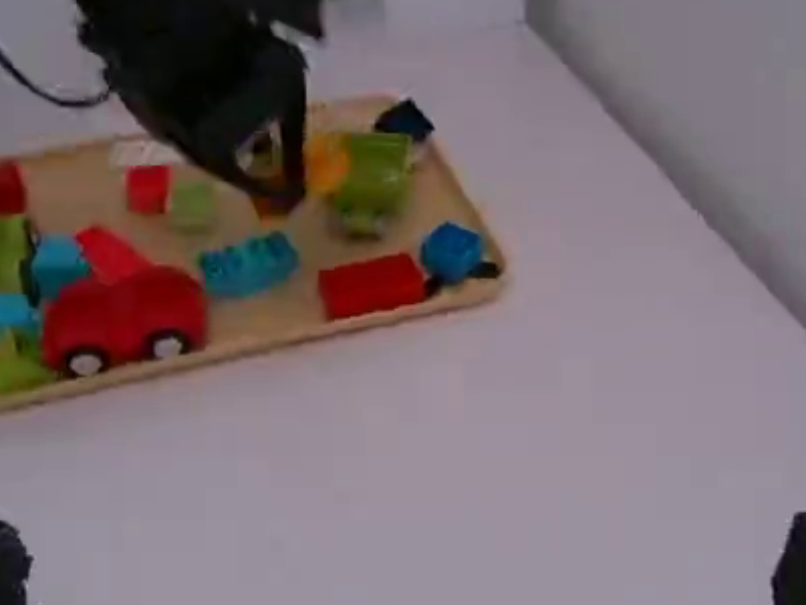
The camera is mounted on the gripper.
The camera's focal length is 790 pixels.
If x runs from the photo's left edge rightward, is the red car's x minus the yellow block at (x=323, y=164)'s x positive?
no
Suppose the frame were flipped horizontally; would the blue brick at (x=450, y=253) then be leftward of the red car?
yes
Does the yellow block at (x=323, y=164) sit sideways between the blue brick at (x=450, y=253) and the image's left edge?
yes
